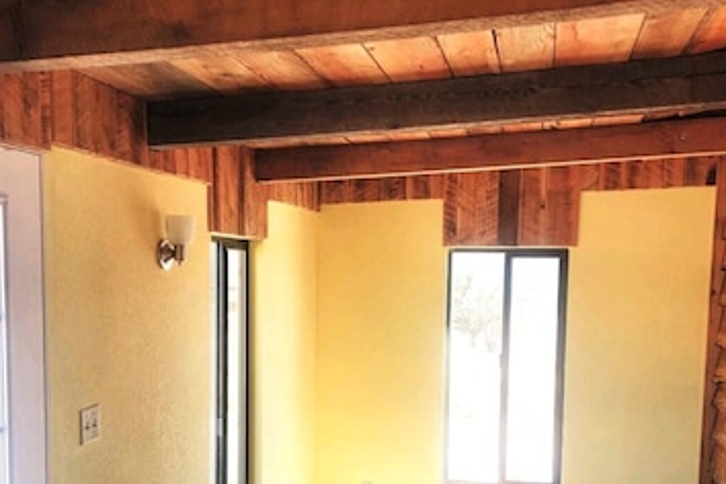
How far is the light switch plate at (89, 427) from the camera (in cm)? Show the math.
Opposite edges: (88, 405), (89, 443)
Actual span ≈ 12.7 cm
Span in pixels = √((89 − 88)² + (443 − 405)²) = 38 px
Focal length ≈ 770 px
Depth = focal length × actual span ÷ span in pixels = 770 × 12.7 ÷ 38 = 257.3 cm
